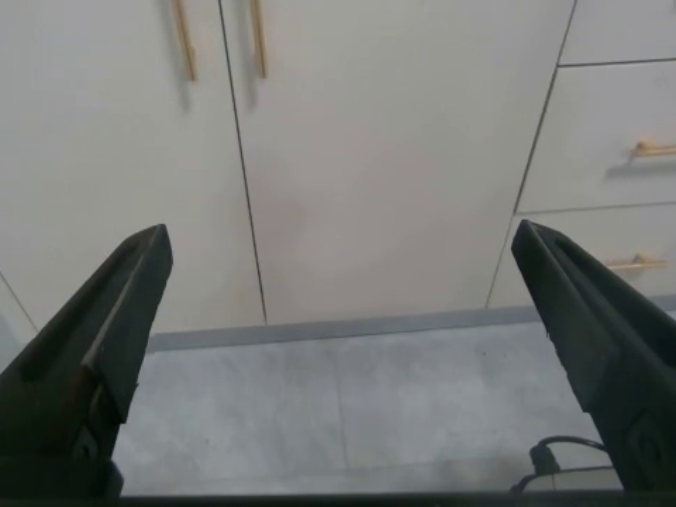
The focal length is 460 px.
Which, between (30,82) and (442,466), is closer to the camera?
(30,82)

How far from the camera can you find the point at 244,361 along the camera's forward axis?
2.961ft

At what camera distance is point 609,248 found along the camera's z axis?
2.620ft

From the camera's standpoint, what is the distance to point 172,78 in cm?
52.7

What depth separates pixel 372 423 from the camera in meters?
0.81

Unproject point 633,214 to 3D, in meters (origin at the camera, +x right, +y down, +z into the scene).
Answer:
(0.467, -0.061, 0.756)

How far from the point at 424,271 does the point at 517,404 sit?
0.31m

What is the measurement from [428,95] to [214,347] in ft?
2.09

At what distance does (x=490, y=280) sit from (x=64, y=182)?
27.06 inches

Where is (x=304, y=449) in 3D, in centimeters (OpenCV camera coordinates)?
(-5.8, 33.2, 76.8)

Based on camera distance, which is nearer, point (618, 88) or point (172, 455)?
point (618, 88)

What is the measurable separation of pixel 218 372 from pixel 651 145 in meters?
0.81

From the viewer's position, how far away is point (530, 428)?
2.643 feet

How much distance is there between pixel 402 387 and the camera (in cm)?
86.3

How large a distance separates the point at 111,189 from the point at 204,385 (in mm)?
423

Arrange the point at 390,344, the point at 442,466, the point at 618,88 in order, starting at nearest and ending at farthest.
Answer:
1. the point at 618,88
2. the point at 442,466
3. the point at 390,344

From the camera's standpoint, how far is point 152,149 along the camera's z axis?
0.58 meters

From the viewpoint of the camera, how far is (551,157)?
0.67m

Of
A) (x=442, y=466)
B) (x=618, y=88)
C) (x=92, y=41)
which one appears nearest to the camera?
(x=92, y=41)

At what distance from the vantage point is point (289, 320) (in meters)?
0.82

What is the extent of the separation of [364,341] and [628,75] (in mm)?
618

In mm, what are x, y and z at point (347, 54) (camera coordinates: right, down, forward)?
(9, -233, 540)

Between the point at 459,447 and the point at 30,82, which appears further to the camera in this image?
the point at 459,447
